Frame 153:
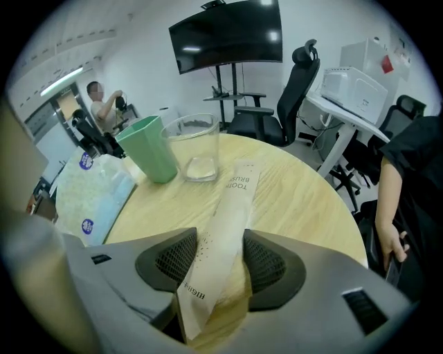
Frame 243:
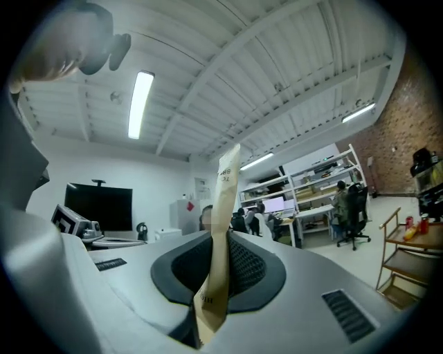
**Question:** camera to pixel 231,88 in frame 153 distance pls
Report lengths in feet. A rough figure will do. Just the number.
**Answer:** 5

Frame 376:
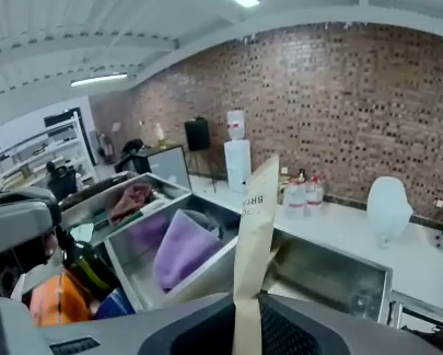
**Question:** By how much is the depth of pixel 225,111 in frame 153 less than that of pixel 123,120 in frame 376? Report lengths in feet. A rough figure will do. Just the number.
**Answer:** 16

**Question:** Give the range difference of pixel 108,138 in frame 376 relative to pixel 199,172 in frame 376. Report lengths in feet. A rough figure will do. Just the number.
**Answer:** 8

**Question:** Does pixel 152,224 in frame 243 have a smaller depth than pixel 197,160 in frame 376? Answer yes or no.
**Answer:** yes

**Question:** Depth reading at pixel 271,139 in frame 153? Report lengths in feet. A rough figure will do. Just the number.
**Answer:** 3

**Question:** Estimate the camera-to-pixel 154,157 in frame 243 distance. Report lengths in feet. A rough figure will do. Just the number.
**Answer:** 11

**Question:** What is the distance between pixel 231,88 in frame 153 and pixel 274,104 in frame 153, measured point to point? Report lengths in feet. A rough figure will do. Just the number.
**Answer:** 3

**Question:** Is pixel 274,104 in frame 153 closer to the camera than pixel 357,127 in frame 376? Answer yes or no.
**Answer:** yes

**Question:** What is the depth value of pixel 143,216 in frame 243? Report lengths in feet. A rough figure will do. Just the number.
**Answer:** 8

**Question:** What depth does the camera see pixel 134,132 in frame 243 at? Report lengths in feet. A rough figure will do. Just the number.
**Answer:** 6

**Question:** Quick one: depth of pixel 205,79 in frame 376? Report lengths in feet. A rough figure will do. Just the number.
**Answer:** 12

